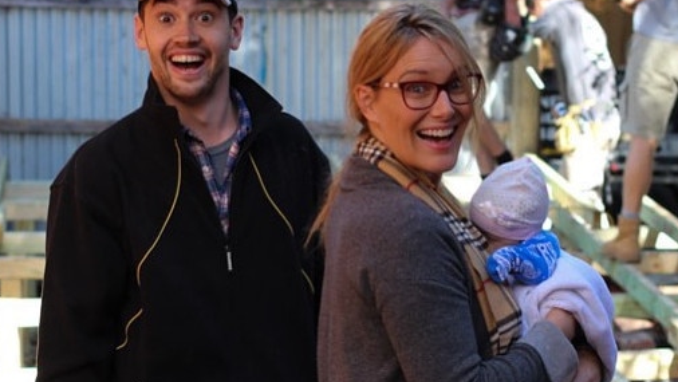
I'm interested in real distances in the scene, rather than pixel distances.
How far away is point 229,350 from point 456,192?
732 cm

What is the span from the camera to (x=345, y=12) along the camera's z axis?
12990 millimetres

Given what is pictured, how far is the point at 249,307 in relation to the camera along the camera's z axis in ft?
13.7

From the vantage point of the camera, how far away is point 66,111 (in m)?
12.9

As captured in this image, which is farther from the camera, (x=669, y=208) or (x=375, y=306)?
(x=669, y=208)

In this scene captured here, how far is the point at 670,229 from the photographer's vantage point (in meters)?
9.94

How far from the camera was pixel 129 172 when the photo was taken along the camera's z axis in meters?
4.21

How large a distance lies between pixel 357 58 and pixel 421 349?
60 centimetres

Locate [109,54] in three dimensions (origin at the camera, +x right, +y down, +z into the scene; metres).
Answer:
(-1.62, -0.96, 12.96)

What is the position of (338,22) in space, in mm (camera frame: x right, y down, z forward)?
(-5, -1193, 13014)

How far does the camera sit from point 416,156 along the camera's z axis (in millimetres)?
3300

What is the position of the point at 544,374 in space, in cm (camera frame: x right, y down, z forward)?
(36, 32, 322)

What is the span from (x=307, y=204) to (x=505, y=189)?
103 cm

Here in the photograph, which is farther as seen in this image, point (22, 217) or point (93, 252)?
point (22, 217)

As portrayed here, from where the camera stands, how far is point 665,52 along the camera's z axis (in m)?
9.16

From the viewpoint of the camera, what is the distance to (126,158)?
4221mm

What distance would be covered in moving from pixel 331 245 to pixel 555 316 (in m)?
0.43

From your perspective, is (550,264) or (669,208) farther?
(669,208)

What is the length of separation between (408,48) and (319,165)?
1.18 m

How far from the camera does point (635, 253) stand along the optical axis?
9.56 metres

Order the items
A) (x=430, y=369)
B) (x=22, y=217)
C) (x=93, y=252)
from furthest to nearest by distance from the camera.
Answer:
(x=22, y=217) > (x=93, y=252) > (x=430, y=369)

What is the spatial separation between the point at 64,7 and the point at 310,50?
1745 millimetres

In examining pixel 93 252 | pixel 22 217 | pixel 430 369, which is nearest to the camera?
pixel 430 369
